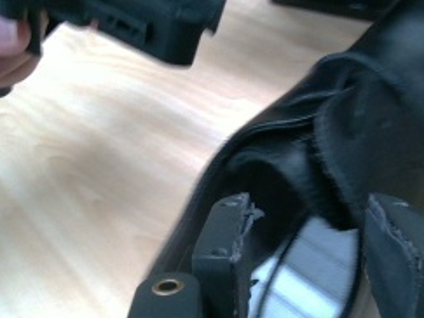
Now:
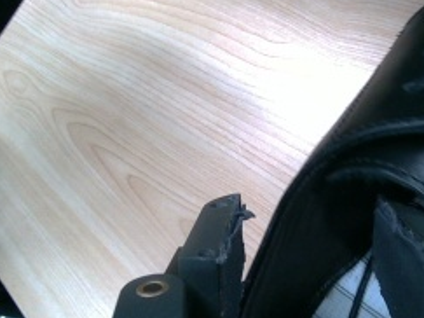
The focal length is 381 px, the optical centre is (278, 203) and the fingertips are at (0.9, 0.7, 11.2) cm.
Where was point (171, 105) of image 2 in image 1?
[140, 144]
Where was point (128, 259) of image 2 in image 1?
[85, 271]
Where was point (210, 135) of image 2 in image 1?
[169, 168]
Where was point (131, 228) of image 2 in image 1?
[92, 244]
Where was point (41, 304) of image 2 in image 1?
out of view
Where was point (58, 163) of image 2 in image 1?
[34, 189]
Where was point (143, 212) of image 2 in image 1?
[104, 231]
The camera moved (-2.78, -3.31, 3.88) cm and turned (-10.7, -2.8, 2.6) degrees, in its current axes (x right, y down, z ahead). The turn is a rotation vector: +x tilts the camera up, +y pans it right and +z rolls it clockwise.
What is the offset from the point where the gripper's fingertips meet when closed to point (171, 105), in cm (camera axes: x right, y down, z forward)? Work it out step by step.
Same point in image 1: (140, 144)
Lens distortion: small
Corrected for the turn = (140, 144) rotated by (10.7, 2.8, -2.6) degrees = (151, 76)
Parallax in y = 76 − 105 = -29 px
Pixels from centre = 76 − 203 = -127 px
Depth = (focal length × move down − pixels from centre × move ahead) / parallax = (381 × (-3.31) − (-127) × 3.88) / (-29) = (-1261.11 − (-492.76)) / (-29) = -768.35 / (-29) = 26.5 cm
Right of the camera = (x − centre x) × depth / focal length = (171 − 278) × 26.5 / 381 = -7.4 cm
Down from the camera = (y − centre y) × depth / focal length = (105 − 203) × 26.5 / 381 = -6.8 cm
From the fingertips = (right, down, depth) − fingertips = (-7.4, -6.8, 26.5) − (0.9, 0.7, 11.2) = (-8.3, -7.5, 15.3) cm
Between the fingers? no
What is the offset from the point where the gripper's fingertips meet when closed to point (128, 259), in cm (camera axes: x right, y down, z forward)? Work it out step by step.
Same point in image 1: (85, 271)
Lens distortion: small
Corrected for the turn = (85, 271) rotated by (10.7, 2.8, -2.6) degrees = (112, 206)
Parallax in y = 206 − 259 = -53 px
Pixels from centre = 206 − 203 = 3 px
Depth = (focal length × move down − pixels from centre × move ahead) / parallax = (381 × (-3.31) − 3 × 3.88) / (-53) = (-1261.11 − 11.64) / (-53) = -1272.75 / (-53) = 24.0 cm
Right of the camera = (x − centre x) × depth / focal length = (128 − 278) × 24.0 / 381 = -9.4 cm
Down from the camera = (y − centre y) × depth / focal length = (259 − 203) × 24.0 / 381 = 3.5 cm
From the fingertips = (right, down, depth) − fingertips = (-9.4, 3.5, 24.0) − (0.9, 0.7, 11.2) = (-10.3, 2.8, 12.8) cm
Between the fingers? no
